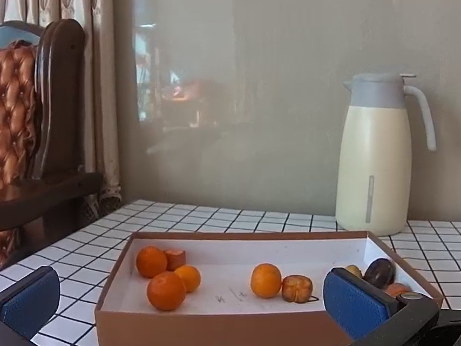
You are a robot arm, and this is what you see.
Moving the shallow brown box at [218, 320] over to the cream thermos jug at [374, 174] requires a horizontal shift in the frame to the right.
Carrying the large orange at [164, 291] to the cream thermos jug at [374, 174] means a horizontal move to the right in the frame.
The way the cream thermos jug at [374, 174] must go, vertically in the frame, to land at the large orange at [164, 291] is down.
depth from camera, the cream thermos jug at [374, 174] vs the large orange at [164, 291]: farther
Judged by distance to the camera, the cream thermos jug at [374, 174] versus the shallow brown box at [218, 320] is farther.
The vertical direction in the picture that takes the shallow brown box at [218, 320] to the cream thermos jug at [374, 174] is up.
